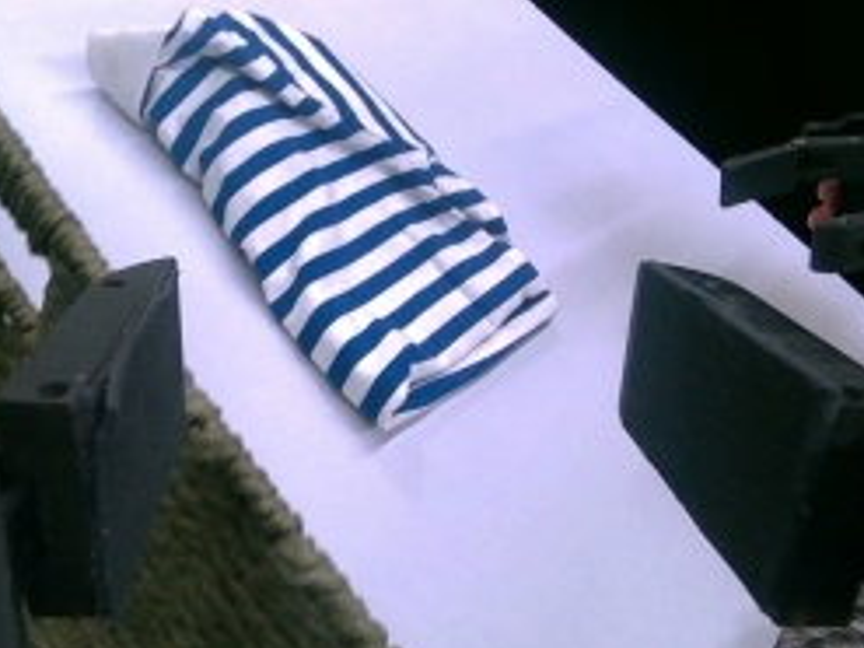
The length of the striped cloth is what (centimeters)?
Answer: 20.4 cm
